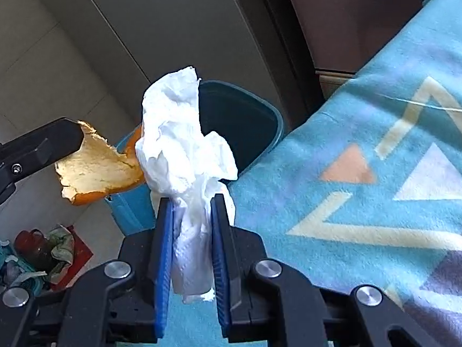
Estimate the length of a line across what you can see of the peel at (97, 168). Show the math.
Physical size ≈ 4.4 cm
Edge pixels: (80, 120), (107, 196)
Size in the image = √((107 - 80)² + (196 - 120)²) = 81 px
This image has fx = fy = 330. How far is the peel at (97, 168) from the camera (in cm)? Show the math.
Distance = focal length × physical size / size in the image = 330 × 4.4 / 81 = 17.9 cm
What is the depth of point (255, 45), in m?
0.64
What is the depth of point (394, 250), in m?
0.13
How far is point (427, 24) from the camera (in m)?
0.22
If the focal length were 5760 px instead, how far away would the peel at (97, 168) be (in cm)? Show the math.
Distance = focal length × physical size / size in the image = 5760 × 4.4 / 81 = 312.9 cm
